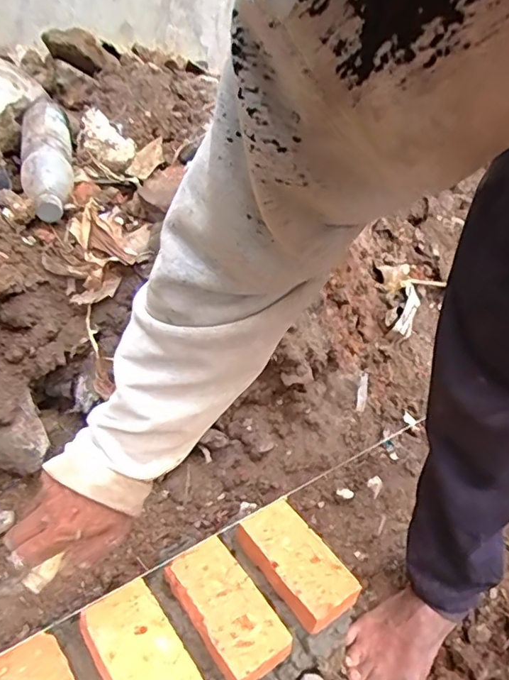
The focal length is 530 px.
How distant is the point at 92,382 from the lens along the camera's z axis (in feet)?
2.255

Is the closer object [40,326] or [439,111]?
[439,111]

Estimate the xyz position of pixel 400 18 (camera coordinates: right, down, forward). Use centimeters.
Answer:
(5.4, -12.0, 20.6)

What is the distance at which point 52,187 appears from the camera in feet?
2.217

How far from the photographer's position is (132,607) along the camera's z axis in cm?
56.4

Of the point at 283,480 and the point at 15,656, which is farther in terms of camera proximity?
the point at 283,480

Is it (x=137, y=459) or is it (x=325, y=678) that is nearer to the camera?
(x=137, y=459)

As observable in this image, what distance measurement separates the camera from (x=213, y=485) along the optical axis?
0.808m

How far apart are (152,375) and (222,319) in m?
0.083

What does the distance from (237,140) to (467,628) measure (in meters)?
0.701

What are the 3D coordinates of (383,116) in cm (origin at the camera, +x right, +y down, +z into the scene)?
(5.7, -10.0, 24.4)

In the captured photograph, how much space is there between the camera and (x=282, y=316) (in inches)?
14.96

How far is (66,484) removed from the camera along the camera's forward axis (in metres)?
0.453

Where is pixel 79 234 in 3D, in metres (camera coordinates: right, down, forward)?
(-0.224, -0.134, 0.674)

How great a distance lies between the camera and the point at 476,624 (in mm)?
707

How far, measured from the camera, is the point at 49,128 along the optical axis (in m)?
0.724

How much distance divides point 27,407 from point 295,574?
39.1 cm

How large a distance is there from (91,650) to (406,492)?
0.552m

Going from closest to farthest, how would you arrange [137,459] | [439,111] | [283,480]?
[439,111]
[137,459]
[283,480]

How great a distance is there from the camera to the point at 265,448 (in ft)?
2.766

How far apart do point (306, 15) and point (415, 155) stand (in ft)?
0.274

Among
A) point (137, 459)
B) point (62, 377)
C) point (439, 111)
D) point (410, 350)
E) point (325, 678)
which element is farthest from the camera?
point (410, 350)

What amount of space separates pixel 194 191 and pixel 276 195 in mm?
71
